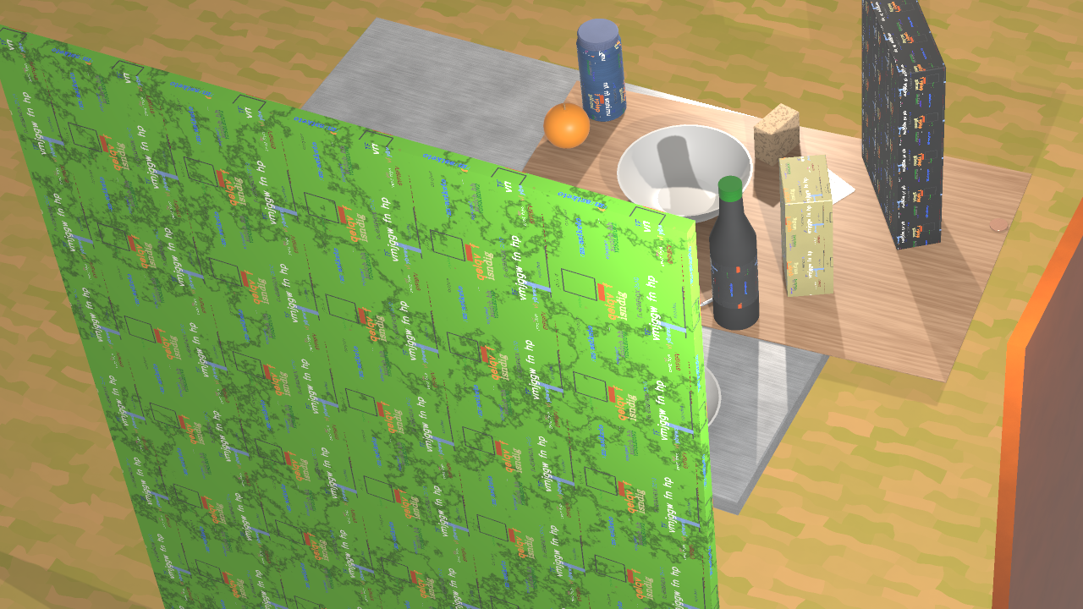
**distance camera the bottle at 733,260
A: 3.24 m B: 1.72 m C: 6.10 m D: 0.91 m**
A

**how far away is the jar at 601,69 from the camera in this shot
A: 3.56 m B: 7.21 m C: 14.61 m D: 29.59 m**
A

**Find the depth of pixel 792,110.
A: 3.53 m B: 1.82 m**
A

